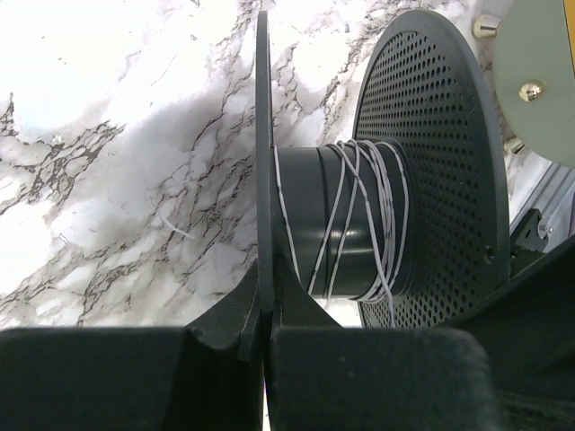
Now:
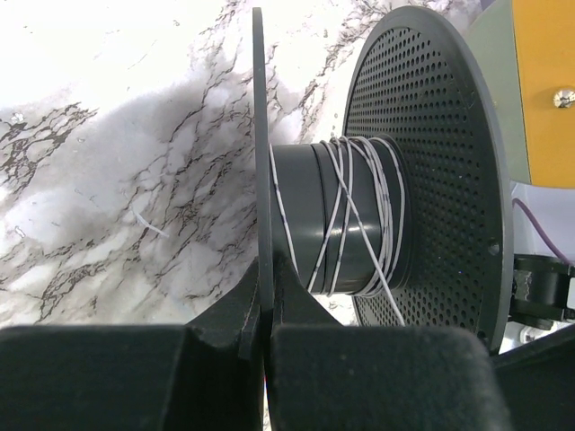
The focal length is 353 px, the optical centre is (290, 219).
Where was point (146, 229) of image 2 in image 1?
[173, 232]
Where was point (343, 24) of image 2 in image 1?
[367, 17]
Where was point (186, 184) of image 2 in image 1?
[209, 189]
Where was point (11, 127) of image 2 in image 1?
[52, 147]
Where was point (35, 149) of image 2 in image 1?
[72, 165]
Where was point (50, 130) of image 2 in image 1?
[84, 148]
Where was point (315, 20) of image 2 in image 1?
[335, 16]
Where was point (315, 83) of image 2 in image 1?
[337, 81]
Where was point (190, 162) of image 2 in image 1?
[212, 168]
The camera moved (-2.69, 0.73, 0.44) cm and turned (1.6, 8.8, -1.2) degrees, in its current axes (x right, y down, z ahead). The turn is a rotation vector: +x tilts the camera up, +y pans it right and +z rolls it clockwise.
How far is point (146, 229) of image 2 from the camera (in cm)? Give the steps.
Same point in image 1: (173, 232)
Lens distortion: small
With the camera's turn undone = (173, 232) rotated by (-1.6, -8.8, 1.2) degrees = (108, 240)
Shift in x = 108 - 146 = -38 px
Pixels from centre = 108 - 290 = -182 px
Depth = (focal length * move right - pixels from centre * move ahead) / shift = (353 * (-2.69) - (-182) * 0.44) / (-38) = (-949.57 - (-80.08)) / (-38) = -869.49 / (-38) = 22.9 cm
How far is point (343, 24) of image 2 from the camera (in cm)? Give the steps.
Same point in image 1: (367, 17)
Lens distortion: small
With the camera's turn undone = (367, 17) rotated by (-1.6, -8.8, 1.2) degrees = (315, 35)
Shift in x = 315 - 343 = -28 px
Pixels from centre = 315 - 290 = 25 px
Depth = (focal length * move right - pixels from centre * move ahead) / shift = (353 * (-2.69) - 25 * 0.44) / (-28) = (-949.57 - 11) / (-28) = -960.57 / (-28) = 34.3 cm
